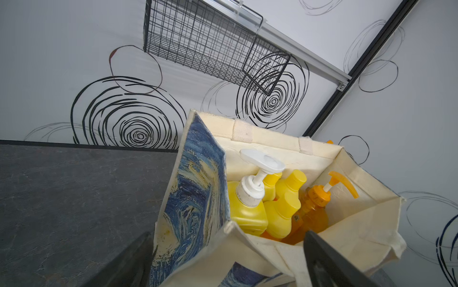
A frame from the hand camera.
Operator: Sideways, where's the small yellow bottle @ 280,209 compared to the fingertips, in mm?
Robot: 77 mm to the right.
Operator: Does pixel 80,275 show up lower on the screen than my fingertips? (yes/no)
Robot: Yes.
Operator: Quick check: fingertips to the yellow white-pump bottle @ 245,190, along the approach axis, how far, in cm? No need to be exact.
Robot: 9 cm.
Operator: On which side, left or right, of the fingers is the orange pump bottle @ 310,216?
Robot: Right.
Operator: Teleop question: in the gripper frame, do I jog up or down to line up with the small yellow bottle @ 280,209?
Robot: Down.
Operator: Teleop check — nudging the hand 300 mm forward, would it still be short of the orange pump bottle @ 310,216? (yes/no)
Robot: No.
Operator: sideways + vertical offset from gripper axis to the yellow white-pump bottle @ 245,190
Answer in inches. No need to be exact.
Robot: 1 in to the right, 2 in down.
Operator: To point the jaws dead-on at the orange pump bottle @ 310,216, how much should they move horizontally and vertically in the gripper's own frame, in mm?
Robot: 164 mm to the right, 171 mm down.
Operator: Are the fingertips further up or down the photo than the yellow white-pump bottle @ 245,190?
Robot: Down.
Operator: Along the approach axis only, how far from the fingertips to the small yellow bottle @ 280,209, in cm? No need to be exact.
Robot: 10 cm.
